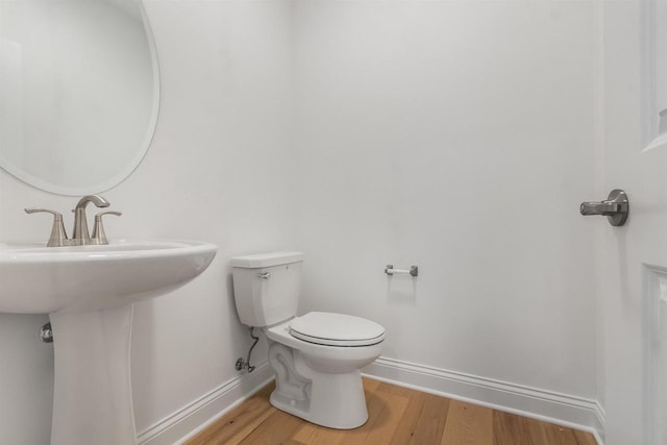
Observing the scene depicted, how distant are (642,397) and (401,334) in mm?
1333

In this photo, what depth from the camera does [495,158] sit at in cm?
155

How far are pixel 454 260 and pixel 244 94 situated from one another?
4.37 ft

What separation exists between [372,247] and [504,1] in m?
1.32

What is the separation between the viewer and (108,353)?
872 millimetres

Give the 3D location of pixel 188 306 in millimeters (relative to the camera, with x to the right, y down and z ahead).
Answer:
(-590, 343, 1355)

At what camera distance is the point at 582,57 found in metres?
1.39

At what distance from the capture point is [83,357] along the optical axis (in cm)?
84

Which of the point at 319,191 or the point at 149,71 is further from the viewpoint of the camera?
the point at 319,191

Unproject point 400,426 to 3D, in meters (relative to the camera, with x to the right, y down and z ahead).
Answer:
(0.28, 0.86, 1.40)

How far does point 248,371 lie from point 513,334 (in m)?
1.26

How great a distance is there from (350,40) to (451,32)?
0.56 meters

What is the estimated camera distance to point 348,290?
6.23 ft

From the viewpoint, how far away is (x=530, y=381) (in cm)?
149

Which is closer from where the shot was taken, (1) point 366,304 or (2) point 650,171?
(2) point 650,171

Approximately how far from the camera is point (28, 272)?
62cm

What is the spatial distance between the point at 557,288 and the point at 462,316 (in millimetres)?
420

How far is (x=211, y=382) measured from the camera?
4.76 ft

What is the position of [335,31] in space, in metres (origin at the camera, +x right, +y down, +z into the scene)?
(0.01, -1.11, 1.95)

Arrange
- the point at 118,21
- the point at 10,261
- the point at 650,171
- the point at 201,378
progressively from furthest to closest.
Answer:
1. the point at 201,378
2. the point at 118,21
3. the point at 10,261
4. the point at 650,171

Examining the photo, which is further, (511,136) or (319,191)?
(319,191)

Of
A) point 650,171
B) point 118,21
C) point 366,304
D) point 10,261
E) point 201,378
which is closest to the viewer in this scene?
point 650,171

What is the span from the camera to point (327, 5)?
1.97 m
